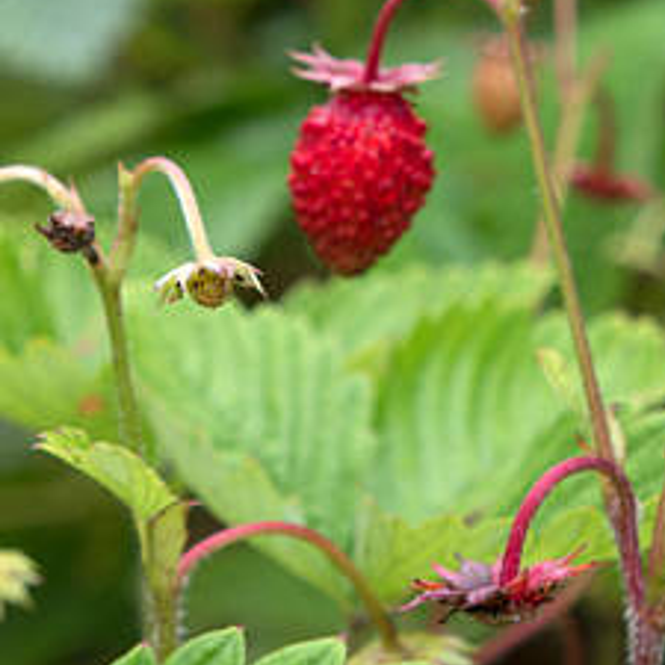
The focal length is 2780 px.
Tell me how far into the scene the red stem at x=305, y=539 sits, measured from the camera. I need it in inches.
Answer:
~7.2 in
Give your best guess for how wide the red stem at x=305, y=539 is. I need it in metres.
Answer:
~0.001 m
